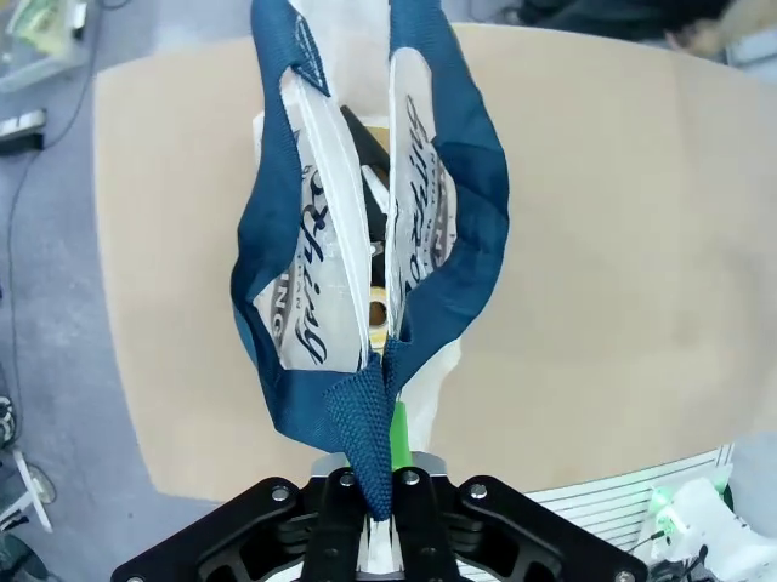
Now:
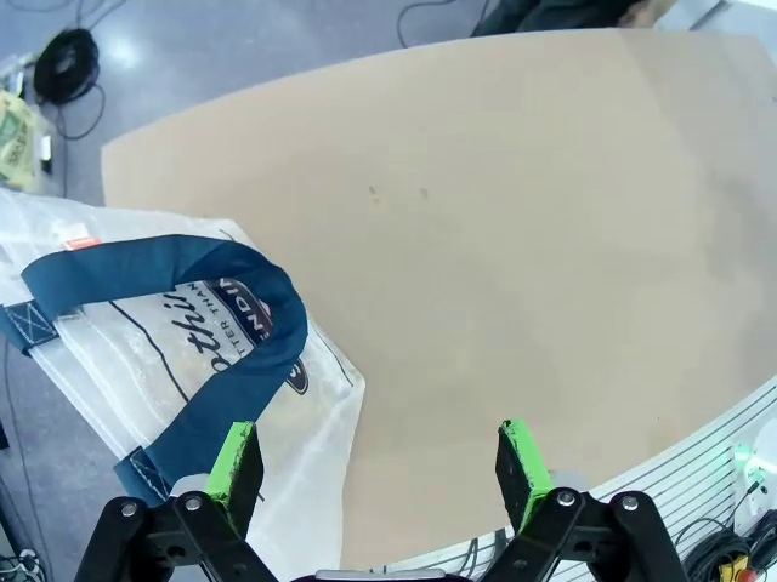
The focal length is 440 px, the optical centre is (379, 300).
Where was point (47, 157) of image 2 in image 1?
[80, 24]
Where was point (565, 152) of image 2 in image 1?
[562, 175]
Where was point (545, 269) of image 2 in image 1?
[499, 291]
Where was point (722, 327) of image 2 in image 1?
[672, 390]
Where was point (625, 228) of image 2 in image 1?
[601, 269]
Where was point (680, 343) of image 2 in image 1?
[619, 393]
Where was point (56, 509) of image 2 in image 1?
[35, 362]
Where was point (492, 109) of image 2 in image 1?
[496, 111]
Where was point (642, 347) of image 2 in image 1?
[577, 387]
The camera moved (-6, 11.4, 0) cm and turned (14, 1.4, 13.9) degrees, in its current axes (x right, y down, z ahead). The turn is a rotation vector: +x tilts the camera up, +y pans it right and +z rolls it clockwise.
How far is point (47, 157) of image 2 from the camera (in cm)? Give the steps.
In image 1: (80, 24)
Lens distortion: too large to triangulate
Depth ≈ 127.5 cm
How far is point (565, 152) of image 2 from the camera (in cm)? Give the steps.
In image 1: (562, 175)
Lens distortion: too large to triangulate
Depth ≈ 50.4 cm
